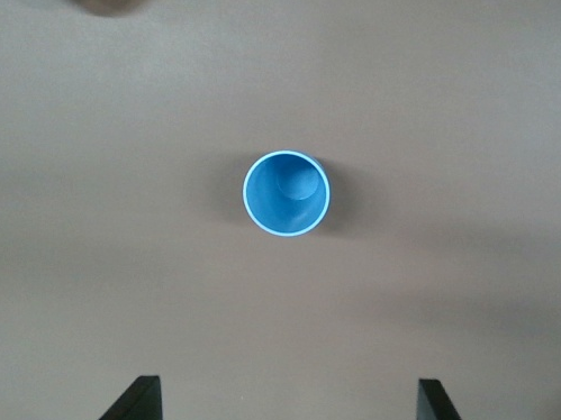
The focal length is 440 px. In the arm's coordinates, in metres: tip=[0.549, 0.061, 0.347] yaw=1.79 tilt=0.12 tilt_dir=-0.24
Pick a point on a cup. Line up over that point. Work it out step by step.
Cup: pixel (286, 192)
Going straight down, the gripper lands at: (326, 214)
Error right in the picture: about -0.045 m
Error up in the picture: about 0.027 m
Picture right, in the arm's axes = (cos(yaw), sin(yaw)) = (cos(1.79), sin(1.79)) = (-0.217, 0.976)
Picture up, in the arm's axes = (-sin(yaw), cos(yaw)) = (-0.976, -0.217)
Move = error right * picture right + error up * picture up = -0.045 * (-0.217, 0.976) + 0.027 * (-0.976, -0.217) = (-0.017, -0.050) m
Goal = tip + move = (0.549, 0.061) + (-0.017, -0.050) = (0.532, 0.011) m
Length of the move = sqrt((-0.017)^2 + (-0.050)^2) = 0.053 m
Lined up to begin with (within 0.02 m)? 0.053 >= 0.02, so no
